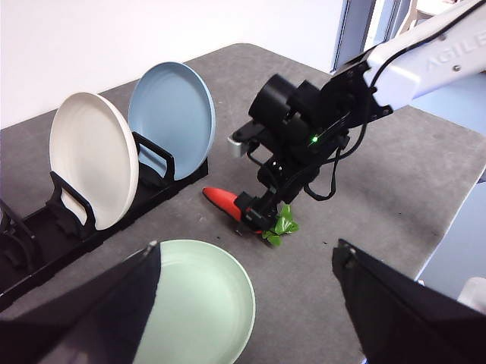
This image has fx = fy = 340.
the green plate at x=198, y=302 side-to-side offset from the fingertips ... Left by 6 centimetres
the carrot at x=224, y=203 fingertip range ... 43 centimetres
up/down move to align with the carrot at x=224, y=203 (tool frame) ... Down by 16 centimetres
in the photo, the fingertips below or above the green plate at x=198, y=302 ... Above
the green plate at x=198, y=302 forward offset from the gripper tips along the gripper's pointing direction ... 25 centimetres
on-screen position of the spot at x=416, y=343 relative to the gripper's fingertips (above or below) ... Below
